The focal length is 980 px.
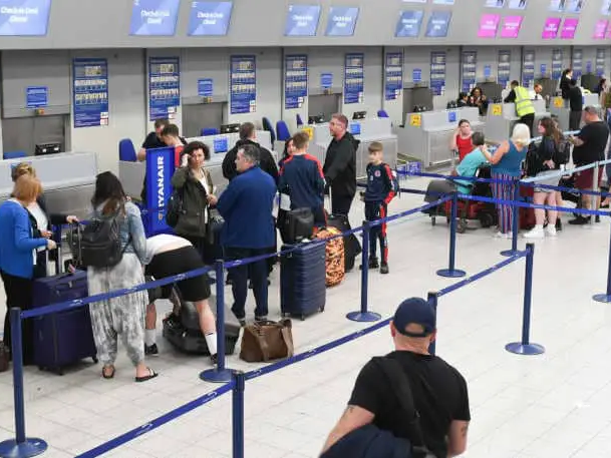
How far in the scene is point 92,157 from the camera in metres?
11.1

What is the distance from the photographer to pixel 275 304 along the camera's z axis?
8660 millimetres

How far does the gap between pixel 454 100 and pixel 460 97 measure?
16cm

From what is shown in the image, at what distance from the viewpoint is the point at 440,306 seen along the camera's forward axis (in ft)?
28.4

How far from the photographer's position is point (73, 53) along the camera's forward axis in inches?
492

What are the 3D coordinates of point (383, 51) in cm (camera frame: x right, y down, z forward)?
(147, -334, 1853)

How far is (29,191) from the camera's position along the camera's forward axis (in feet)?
21.9

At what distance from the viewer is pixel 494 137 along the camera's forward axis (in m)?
19.4

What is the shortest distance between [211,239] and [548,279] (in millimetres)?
3454

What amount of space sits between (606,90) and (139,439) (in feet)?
70.8

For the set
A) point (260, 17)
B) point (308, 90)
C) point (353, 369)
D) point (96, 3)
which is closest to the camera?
point (353, 369)

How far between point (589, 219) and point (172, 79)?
6043 mm

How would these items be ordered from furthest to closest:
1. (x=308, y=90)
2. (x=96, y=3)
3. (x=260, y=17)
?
(x=308, y=90) > (x=260, y=17) > (x=96, y=3)

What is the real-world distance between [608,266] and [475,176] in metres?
2.65

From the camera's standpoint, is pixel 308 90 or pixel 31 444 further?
pixel 308 90

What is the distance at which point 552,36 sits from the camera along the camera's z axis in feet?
76.1

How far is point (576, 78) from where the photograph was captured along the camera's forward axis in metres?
27.9

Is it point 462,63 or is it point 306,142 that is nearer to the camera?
point 306,142

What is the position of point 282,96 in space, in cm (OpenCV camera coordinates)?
(-38, -219, 1623)

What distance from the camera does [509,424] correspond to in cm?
594

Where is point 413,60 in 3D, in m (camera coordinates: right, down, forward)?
(2.14, -3.33, 19.48)

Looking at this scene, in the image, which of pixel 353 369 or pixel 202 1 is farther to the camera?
pixel 202 1

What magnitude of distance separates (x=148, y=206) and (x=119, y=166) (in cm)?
278
